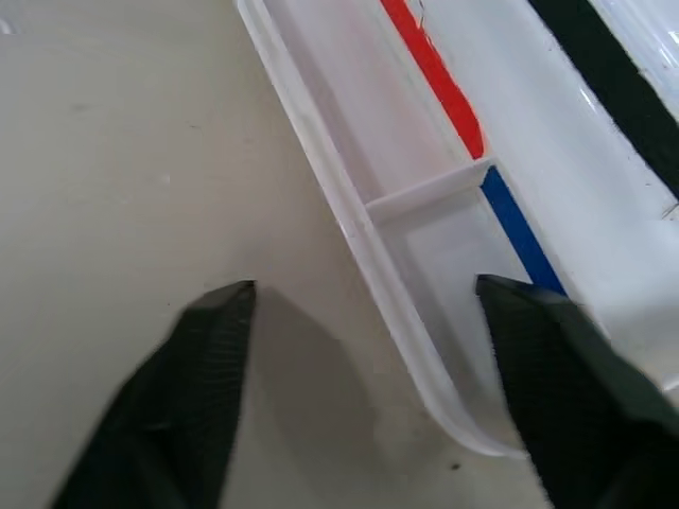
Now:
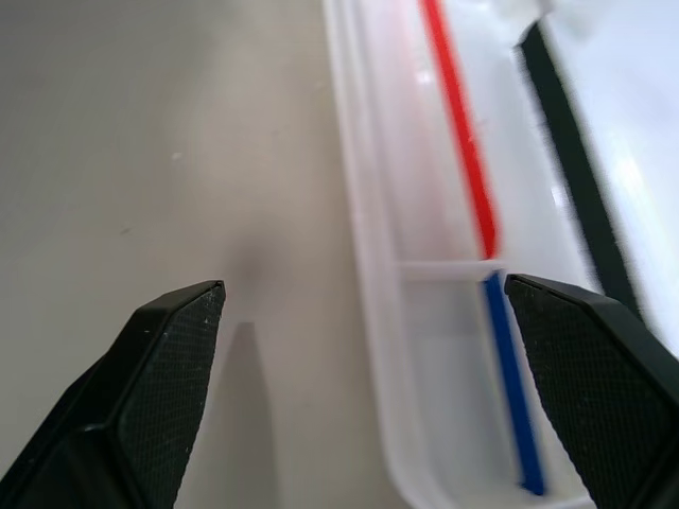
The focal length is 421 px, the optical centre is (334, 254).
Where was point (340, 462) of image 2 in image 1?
[408, 482]
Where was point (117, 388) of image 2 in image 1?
on the gripper
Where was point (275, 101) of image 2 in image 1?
[183, 100]
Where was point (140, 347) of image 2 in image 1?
on the gripper
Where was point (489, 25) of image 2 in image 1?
out of view
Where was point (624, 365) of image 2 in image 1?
on the gripper
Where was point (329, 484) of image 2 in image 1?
out of view
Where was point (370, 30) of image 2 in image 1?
out of view
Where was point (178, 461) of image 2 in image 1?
on the gripper
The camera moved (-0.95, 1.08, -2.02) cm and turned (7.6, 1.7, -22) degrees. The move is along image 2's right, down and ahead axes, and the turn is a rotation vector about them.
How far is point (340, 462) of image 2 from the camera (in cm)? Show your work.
In image 1: (408, 482)
Lens distortion: small
With the camera's turn undone = (408, 482) rotated by (-7.6, -1.7, 22) degrees = (292, 569)
Parallax in y = 569 − 462 = 107 px
Pixels from centre = 569 − 254 = 315 px
Depth = (focal length × move down − pixels from centre × move ahead) / parallax = (421 × 1.08 − 315 × (-2.02)) / 107 = (454.68 − (-636.3)) / 107 = 1090.98 / 107 = 10.2 cm
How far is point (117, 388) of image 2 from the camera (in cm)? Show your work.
In image 1: it moves with the camera, so can't triangulate
Depth by eye ≈ 5.9 cm
